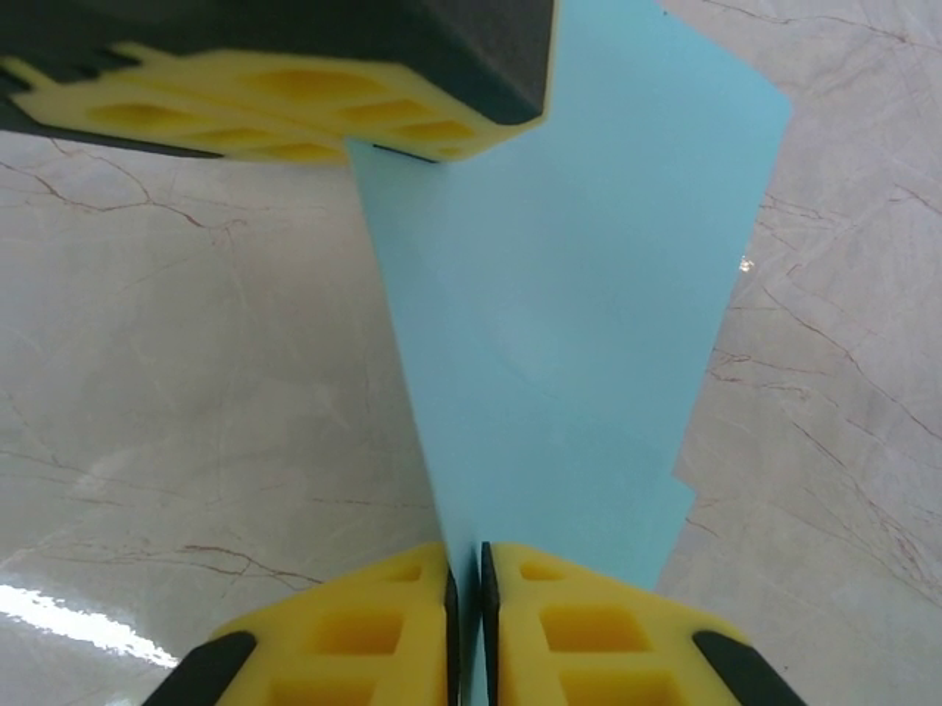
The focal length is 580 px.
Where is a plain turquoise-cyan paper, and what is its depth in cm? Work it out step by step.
Pixel: (561, 265)
Endpoints: (555, 69), (671, 546)
Apparent size = sqrt((671 - 555)^2 + (546 - 69)^2) = 491 px
Physical size ≈ 11.5 cm
Distance = focal length * physical size / apparent size = 580 * 11.5 / 491 = 13.6 cm
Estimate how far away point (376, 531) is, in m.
0.120
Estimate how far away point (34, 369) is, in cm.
11.3
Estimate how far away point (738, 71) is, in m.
0.151
